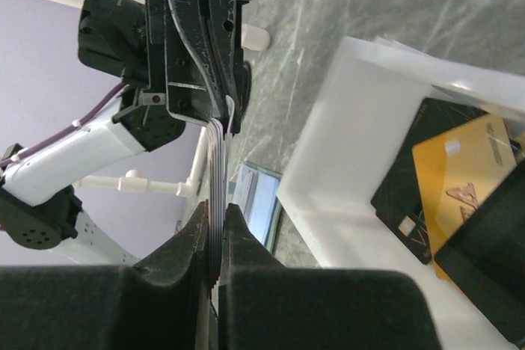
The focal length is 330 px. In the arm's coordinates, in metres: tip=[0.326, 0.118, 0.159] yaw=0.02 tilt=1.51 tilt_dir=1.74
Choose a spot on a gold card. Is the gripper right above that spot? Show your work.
Gold card: at (464, 159)
Where the gripper would land: (435, 244)
Offset right in the image ≈ 0.034 m
Offset up in the image ≈ 0.039 m
Image right, in the arm's axes = (cos(yaw), sin(yaw)) = (cos(0.02), sin(0.02)) = (1.000, 0.020)
Image up, in the arm's axes = (-sin(yaw), cos(yaw)) = (-0.020, 1.000)
Move = offset right × image right + offset up × image up = 0.034 × (1.000, 0.020) + 0.039 × (-0.020, 1.000) = (0.033, 0.040) m
New position = tip + move = (0.326, 0.118) + (0.033, 0.040) = (0.359, 0.158) m
Length of the move = √(0.033² + 0.040²) = 0.052 m
Lined up (within 0.02 m)? 0.052 ≥ 0.02, so no
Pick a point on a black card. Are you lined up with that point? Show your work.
Black card: at (442, 114)
Where the gripper would land: (435, 244)
Offset right in the image ≈ 0.033 m
Offset up in the image ≈ 0.073 m
Image right, in the arm's axes = (cos(yaw), sin(yaw)) = (cos(0.02), sin(0.02)) = (1.000, 0.020)
Image up, in the arm's axes = (-sin(yaw), cos(yaw)) = (-0.020, 1.000)
Move = offset right × image right + offset up × image up = 0.033 × (1.000, 0.020) + 0.073 × (-0.020, 1.000) = (0.032, 0.074) m
New position = tip + move = (0.326, 0.118) + (0.032, 0.074) = (0.358, 0.192) m
Length of the move = √(0.032² + 0.074²) = 0.081 m
Lined up (within 0.02 m)? 0.081 ≥ 0.02, so no
